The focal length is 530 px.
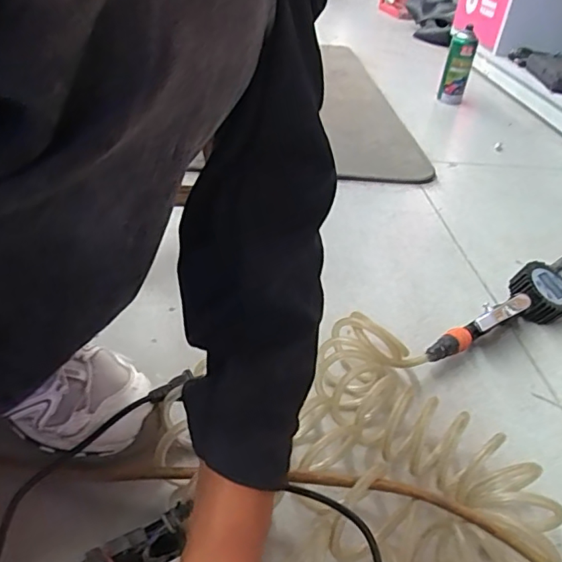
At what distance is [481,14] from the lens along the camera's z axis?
67.65 inches

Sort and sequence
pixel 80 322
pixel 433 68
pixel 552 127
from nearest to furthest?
pixel 80 322 < pixel 552 127 < pixel 433 68

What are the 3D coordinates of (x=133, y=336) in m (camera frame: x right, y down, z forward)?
(-0.166, 0.062, 0.598)

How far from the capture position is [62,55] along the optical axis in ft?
0.491

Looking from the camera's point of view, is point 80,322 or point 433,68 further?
point 433,68

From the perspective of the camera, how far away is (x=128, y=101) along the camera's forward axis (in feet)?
0.571

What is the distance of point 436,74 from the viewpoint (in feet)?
6.760

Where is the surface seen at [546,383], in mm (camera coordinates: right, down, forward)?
(299, 115, 601)

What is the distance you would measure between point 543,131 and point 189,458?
1.267 metres

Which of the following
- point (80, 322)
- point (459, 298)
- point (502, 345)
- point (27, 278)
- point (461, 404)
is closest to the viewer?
point (27, 278)

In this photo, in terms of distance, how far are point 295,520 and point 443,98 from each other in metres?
1.309

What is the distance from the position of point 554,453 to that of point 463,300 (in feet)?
0.805

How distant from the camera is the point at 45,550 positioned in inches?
15.61

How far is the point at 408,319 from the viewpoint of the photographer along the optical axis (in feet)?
2.161

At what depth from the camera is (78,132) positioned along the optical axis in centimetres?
17.9

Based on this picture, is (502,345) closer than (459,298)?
Yes

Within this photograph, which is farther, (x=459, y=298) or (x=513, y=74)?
(x=513, y=74)

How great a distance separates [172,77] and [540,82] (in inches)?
58.69

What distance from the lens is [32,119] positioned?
161 mm

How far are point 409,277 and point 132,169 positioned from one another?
577mm

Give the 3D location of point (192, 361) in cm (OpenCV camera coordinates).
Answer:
(-9.6, 8.8, 57.9)

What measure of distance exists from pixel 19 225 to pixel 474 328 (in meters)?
0.514

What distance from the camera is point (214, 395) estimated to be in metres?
0.313
